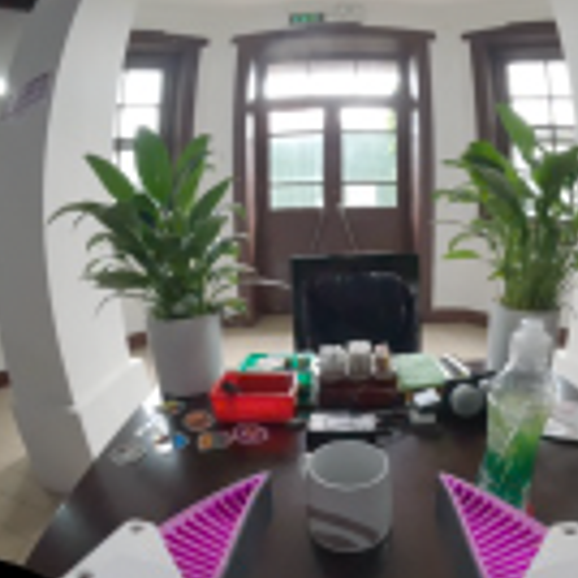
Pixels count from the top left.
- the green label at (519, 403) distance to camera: 285 millimetres
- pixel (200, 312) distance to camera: 757 millimetres
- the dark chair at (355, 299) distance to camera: 1138 millimetres
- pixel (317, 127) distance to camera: 3571 millimetres
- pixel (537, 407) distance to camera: 275 millimetres
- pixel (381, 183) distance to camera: 3620 millimetres
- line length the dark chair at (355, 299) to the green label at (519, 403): 856 millimetres
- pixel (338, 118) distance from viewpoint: 3500 millimetres
